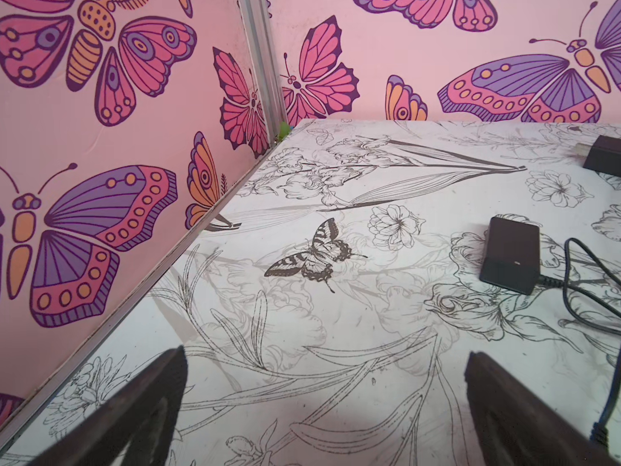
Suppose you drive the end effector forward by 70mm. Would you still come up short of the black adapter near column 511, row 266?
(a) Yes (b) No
a
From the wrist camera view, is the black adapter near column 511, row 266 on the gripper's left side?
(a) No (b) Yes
a
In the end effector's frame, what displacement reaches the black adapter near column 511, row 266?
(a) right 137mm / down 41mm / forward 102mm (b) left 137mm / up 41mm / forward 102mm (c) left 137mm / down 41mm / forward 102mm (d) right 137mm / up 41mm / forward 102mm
a
